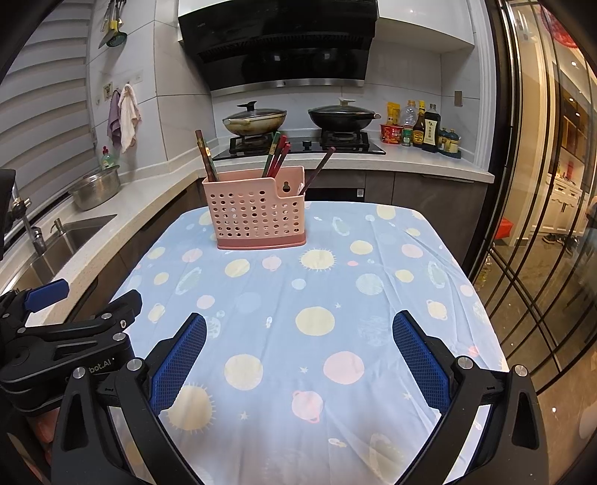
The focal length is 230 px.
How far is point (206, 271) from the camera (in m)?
0.40
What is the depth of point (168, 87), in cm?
70.2
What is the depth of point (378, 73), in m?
1.01
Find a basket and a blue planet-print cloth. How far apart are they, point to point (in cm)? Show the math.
Basket: pixel (256, 213), depth: about 41.9 cm
Blue planet-print cloth: pixel (299, 389), depth: about 23.1 cm
Offset in the image plane: about 24.2 cm
Depth offset = 41.9 - 23.1 = 18.8 cm
Straight-line distance = sqrt(offset in the image plane^2 + depth offset^2) = sqrt(24.2^2 + 18.8^2) = 30.6 cm
